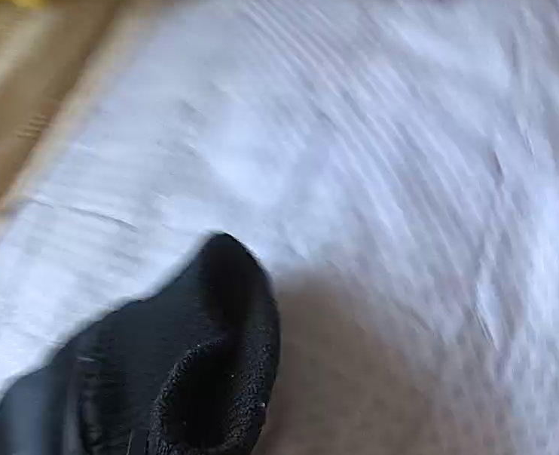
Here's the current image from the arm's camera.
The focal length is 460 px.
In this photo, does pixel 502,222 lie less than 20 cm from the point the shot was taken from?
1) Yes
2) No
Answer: 1
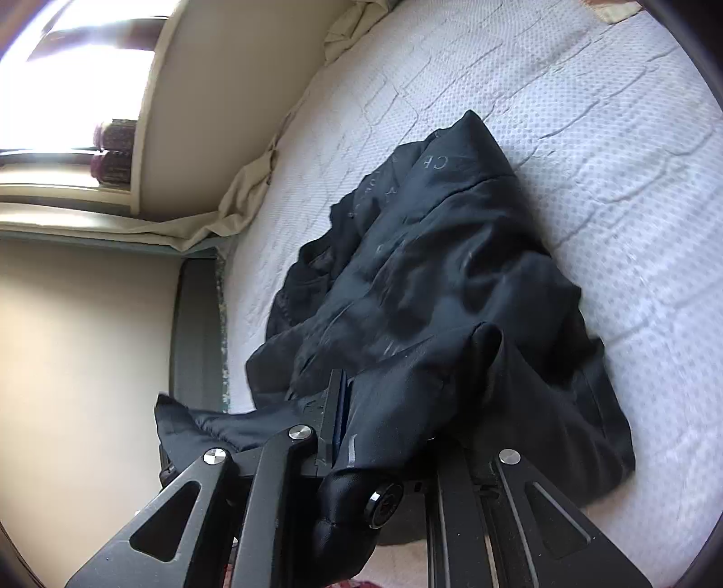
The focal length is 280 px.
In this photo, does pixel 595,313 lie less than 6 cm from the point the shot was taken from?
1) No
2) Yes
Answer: 1
